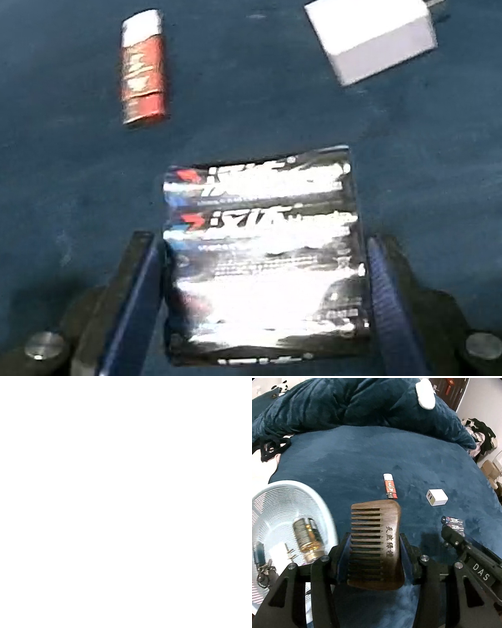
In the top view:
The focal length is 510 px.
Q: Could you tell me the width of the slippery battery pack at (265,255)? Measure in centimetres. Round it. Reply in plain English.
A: The breadth of the slippery battery pack at (265,255) is about 4 centimetres.
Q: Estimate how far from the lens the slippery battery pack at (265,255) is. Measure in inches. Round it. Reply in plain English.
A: The slippery battery pack at (265,255) lies at roughly 4 inches from the camera.
